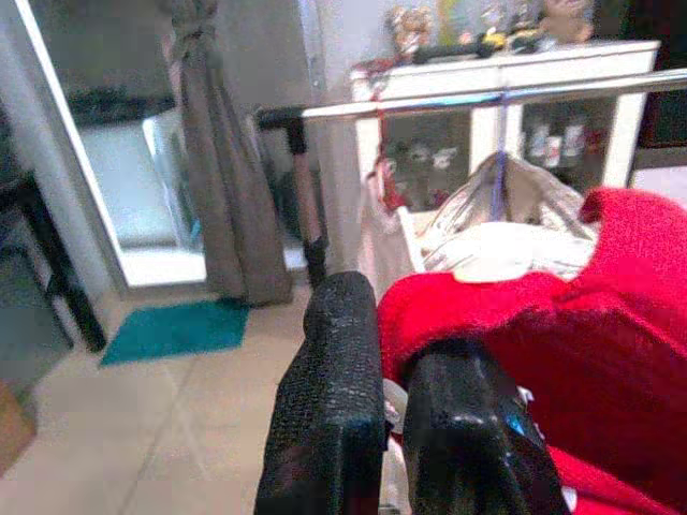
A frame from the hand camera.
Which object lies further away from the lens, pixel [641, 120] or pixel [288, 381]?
Pixel [641, 120]
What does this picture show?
A gripper is at a red cloth by a metal rail in a tiled room, with a white cabinet, a tied curtain and a teal mat in the background.
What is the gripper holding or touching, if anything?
A red cloth
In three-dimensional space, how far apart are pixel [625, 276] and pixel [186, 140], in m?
Approximately 1.351 m
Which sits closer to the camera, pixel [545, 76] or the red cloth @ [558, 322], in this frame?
The red cloth @ [558, 322]
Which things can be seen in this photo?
A red cloth, a metal rail, hanging bags, a white cabinet with glass doors, a grey curtain, a glass door and a teal floor mat.
